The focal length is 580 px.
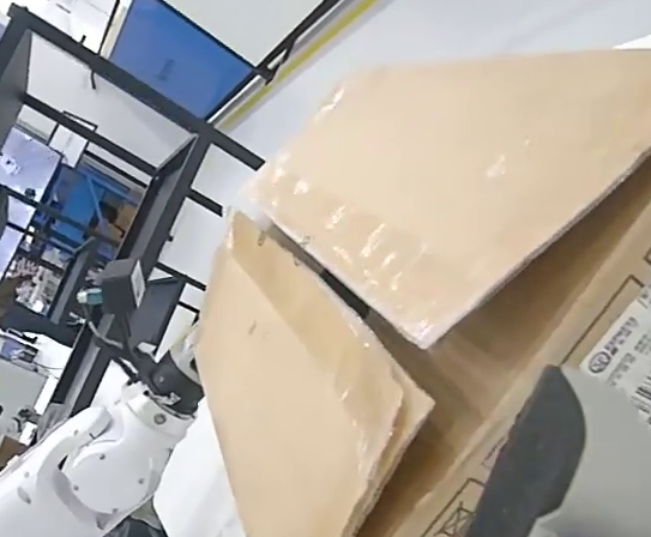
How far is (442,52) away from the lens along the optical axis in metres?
2.217

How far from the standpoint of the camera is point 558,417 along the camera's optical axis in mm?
95

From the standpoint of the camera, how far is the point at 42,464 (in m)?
0.506

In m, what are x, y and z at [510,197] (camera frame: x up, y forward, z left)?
(0.023, 0.218, -0.064)

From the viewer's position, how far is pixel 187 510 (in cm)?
69.6

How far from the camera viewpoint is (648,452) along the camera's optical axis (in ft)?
0.285

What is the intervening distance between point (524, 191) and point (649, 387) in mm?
82

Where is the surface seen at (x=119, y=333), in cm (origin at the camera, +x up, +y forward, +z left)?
(-6.6, 51.7, 19.4)

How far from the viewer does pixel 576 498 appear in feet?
0.267

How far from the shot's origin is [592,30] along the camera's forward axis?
1.589m

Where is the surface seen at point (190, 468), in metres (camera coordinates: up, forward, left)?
(-0.278, 0.746, 0.188)

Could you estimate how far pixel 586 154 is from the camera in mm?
205

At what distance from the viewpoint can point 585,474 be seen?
8.3 cm
